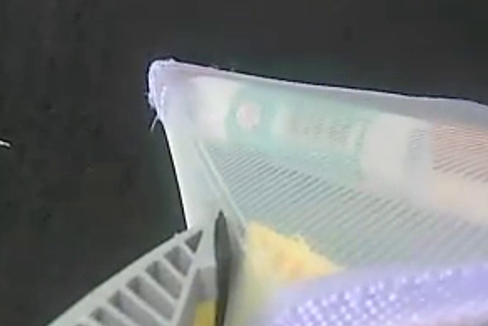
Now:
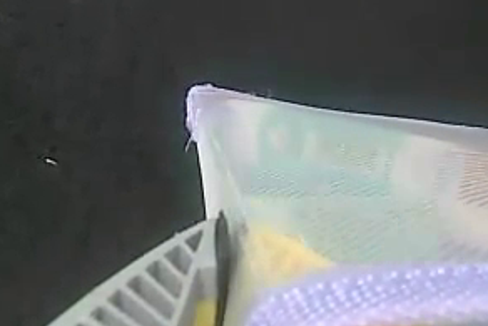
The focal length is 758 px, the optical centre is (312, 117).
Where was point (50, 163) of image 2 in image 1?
[3, 144]
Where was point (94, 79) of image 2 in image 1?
[42, 58]
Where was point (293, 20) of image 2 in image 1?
out of view
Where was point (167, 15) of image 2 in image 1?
out of view
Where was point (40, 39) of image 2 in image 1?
out of view
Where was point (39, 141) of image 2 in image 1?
out of view
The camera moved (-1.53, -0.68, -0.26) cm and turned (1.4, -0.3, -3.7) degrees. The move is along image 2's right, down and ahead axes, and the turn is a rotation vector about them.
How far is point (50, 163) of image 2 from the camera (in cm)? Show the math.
Same point in image 1: (3, 144)
Lens distortion: small
Corrected for the turn = (3, 144) rotated by (-1.4, 0.3, 3.7) degrees = (6, 143)
Shift in x = 6 − 50 = -44 px
Pixels from centre = 6 − 312 = -306 px
Depth = (focal length × move right − pixels from centre × move ahead) ÷ shift = (758 × (-1.53) − (-306) × (-0.26)) ÷ (-44) = (-1159.74 − 79.56) ÷ (-44) = -1239.3 ÷ (-44) = 28.2 cm
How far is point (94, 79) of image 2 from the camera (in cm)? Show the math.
Same point in image 1: (42, 58)
Lens distortion: small
Corrected for the turn = (42, 58) rotated by (-1.4, 0.3, 3.7) degrees = (51, 60)
Shift in x = 51 − 94 = -43 px
Pixels from centre = 51 − 312 = -261 px
Depth = (focal length × move right − pixels from centre × move ahead) ÷ shift = (758 × (-1.53) − (-261) × (-0.26)) ÷ (-43) = (-1159.74 − 67.86) ÷ (-43) = -1227.6 ÷ (-43) = 28.5 cm
